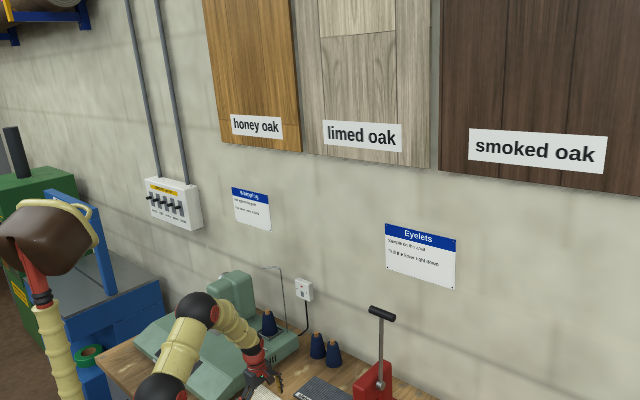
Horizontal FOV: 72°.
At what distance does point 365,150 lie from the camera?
1527 millimetres

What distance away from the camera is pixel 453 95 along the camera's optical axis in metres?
1.258

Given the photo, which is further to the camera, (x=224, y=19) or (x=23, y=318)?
(x=23, y=318)

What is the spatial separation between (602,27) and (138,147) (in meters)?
2.480

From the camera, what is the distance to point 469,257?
1387 mm

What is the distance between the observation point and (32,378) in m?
3.268

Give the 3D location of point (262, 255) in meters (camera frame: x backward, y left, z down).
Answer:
(-2.156, 0.279, 0.269)

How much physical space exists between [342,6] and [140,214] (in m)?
2.162

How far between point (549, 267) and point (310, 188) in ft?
2.979

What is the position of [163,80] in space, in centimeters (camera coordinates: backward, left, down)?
(-232.5, 81.8, -62.5)

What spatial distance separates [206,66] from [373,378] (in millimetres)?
1500

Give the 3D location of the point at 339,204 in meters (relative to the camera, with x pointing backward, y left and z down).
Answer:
(-1.706, -0.075, 0.017)

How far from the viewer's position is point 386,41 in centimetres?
135.4

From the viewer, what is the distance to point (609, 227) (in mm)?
1097

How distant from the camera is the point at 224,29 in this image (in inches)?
72.95

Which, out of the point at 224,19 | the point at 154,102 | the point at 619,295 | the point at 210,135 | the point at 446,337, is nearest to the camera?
the point at 619,295

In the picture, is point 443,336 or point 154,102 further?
point 154,102

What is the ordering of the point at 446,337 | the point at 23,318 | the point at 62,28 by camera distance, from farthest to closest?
the point at 23,318 → the point at 62,28 → the point at 446,337

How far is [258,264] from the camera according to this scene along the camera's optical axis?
2202mm

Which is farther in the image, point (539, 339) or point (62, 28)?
point (62, 28)

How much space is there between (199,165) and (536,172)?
65.57 inches

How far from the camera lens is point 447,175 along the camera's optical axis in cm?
135.9

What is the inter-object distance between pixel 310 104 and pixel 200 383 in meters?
1.156
